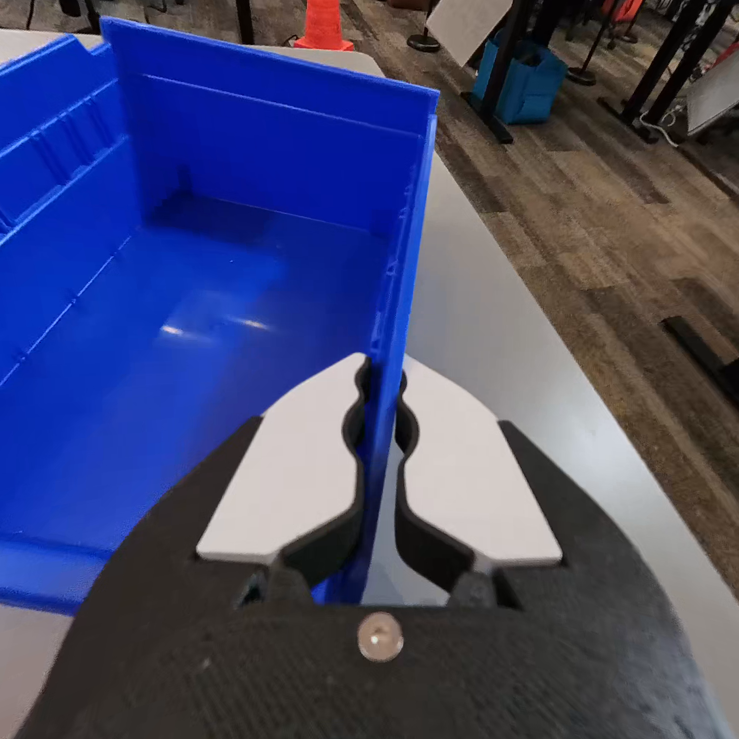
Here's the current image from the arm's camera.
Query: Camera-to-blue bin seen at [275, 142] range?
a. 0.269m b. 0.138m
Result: a
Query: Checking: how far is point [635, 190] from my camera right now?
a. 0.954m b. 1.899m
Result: b
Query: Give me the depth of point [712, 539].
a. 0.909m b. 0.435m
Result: a
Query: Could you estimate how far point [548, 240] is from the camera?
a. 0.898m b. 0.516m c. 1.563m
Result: c
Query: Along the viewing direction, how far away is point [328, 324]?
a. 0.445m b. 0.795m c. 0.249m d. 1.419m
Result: c
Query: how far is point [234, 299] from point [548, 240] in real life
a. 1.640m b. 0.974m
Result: a
